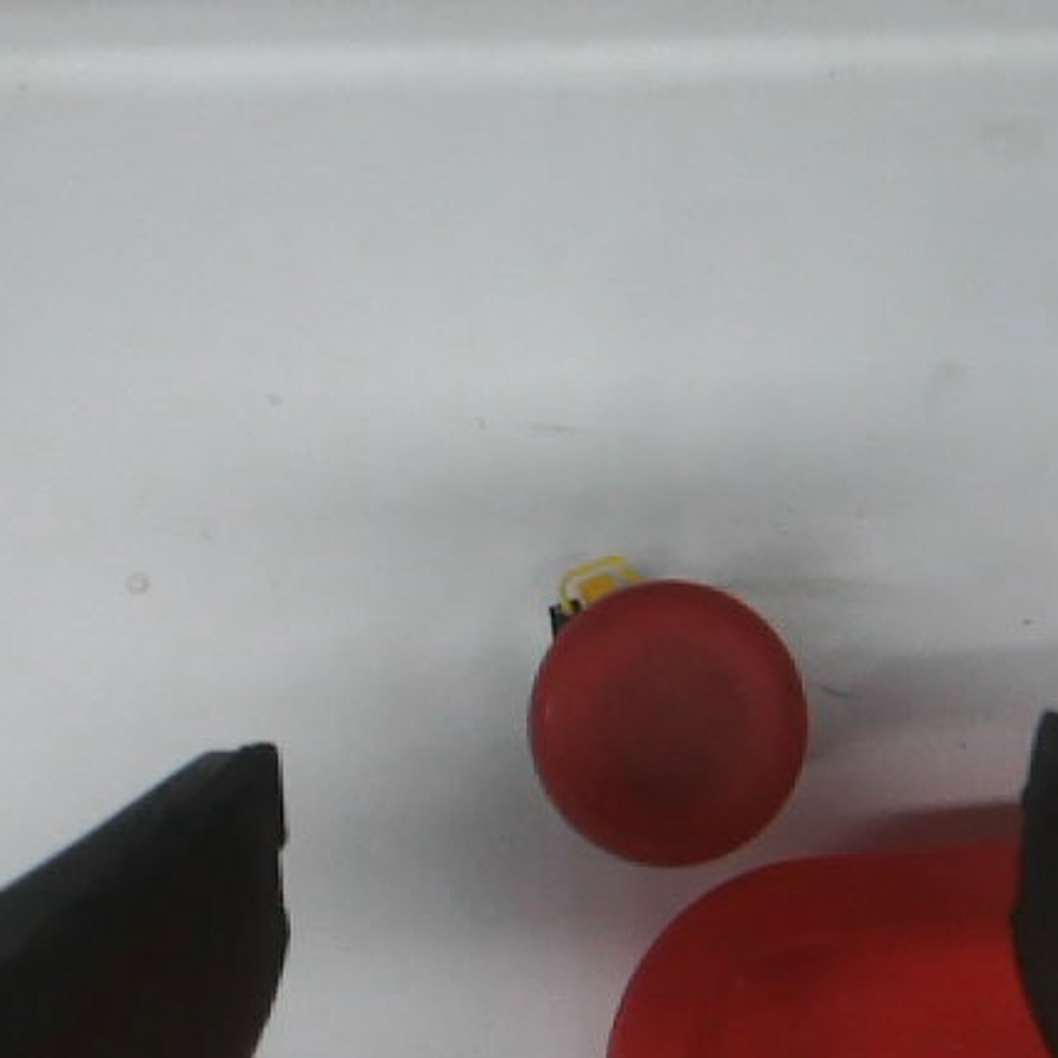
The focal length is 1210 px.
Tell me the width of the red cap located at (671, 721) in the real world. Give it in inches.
1.6 in.
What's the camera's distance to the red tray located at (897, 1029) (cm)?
24.1 cm.
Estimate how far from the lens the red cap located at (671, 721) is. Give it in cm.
17.1 cm.
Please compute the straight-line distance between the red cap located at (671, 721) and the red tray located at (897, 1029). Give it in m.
0.110 m.
